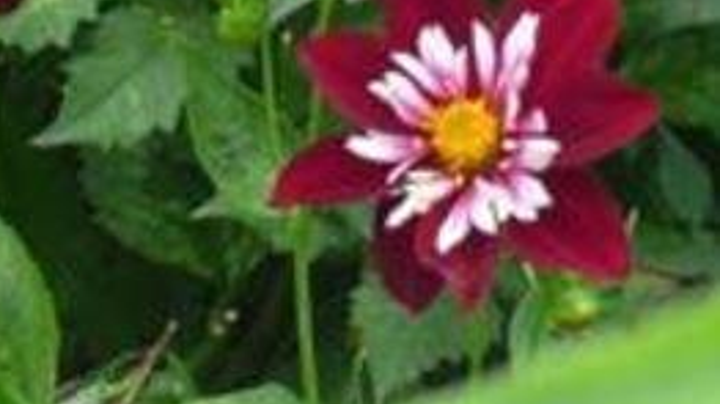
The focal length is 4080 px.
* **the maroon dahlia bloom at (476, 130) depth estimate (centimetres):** 97.7
